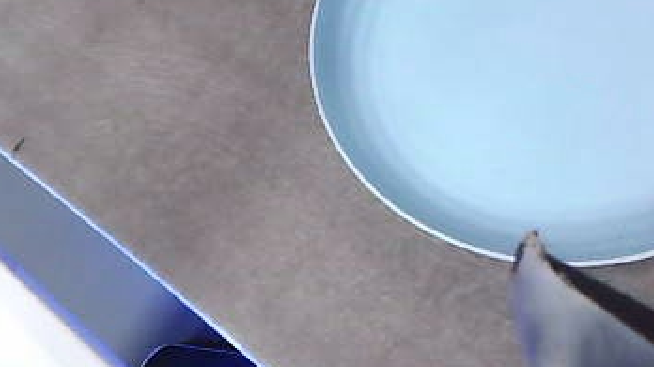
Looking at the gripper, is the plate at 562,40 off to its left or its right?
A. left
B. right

B. right

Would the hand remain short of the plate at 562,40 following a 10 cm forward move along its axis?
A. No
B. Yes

B. Yes

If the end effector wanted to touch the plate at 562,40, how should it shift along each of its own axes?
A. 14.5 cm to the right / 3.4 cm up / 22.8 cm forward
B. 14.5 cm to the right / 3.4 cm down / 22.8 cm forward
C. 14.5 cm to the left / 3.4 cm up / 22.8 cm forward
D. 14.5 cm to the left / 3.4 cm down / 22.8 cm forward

B. 14.5 cm to the right / 3.4 cm down / 22.8 cm forward

